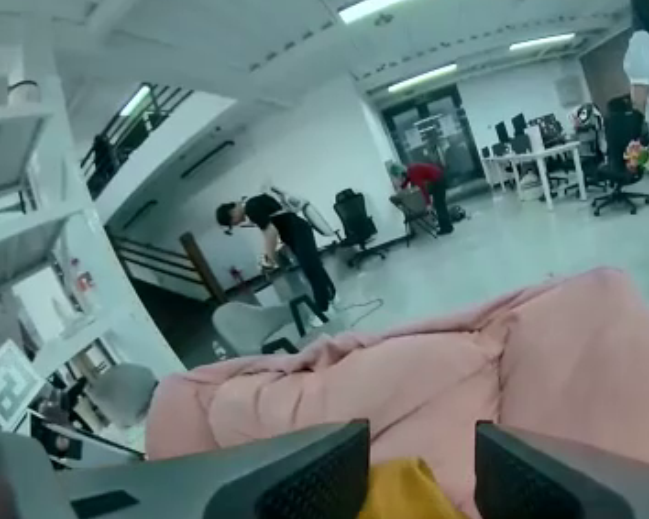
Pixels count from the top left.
Q1. Camera distance of the spot at (539,197)? Give it in feet.
A1. 10.6

Q2. Camera distance of the spot at (604,138)? Give it in feet.
A2. 7.3

Q3. Camera distance of the spot at (470,59)? Give it in feet.
A3. 12.9

Q4. Camera distance of the spot at (345,164)? Give it in feet.
A4. 13.9

